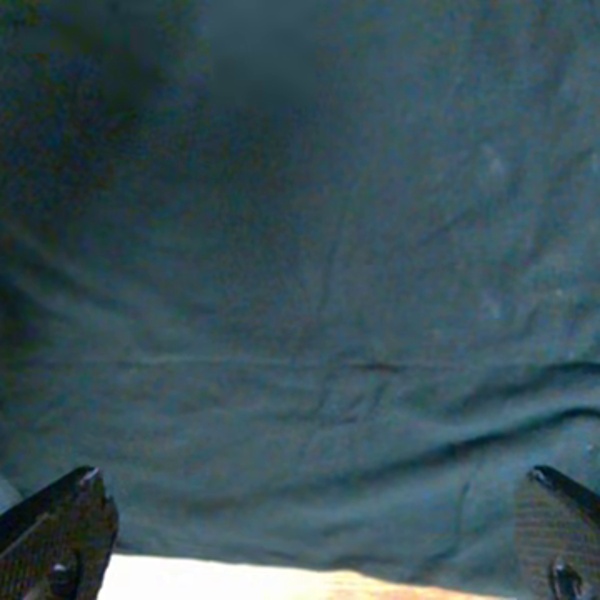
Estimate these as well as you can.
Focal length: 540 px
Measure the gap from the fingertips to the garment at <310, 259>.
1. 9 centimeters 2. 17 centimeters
2.
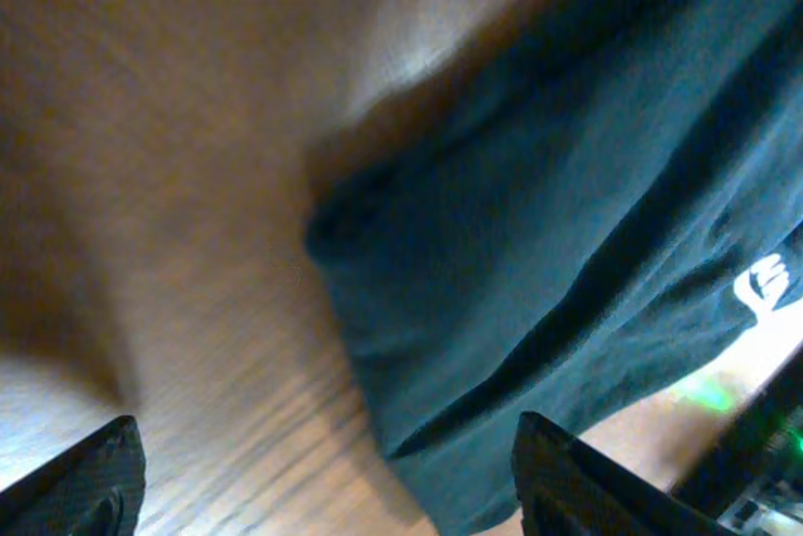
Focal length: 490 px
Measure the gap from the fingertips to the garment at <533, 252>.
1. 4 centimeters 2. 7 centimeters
2.
